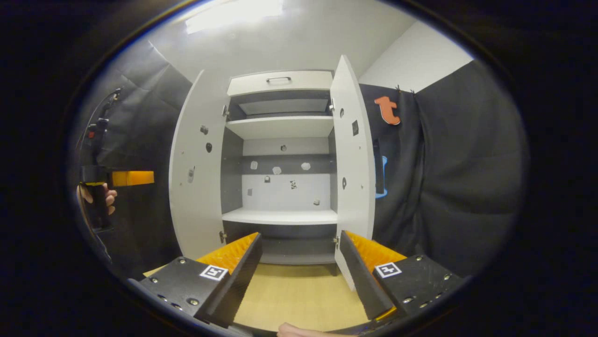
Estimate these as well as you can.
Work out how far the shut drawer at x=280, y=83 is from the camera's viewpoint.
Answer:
0.518 meters.
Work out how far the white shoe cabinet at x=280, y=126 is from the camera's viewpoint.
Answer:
0.572 meters.
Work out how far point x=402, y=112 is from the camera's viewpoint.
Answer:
0.737 meters.
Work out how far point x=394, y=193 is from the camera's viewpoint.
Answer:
0.773 meters.
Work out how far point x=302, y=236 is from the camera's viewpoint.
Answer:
0.762 meters.
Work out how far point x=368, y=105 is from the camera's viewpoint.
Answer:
0.795 meters.
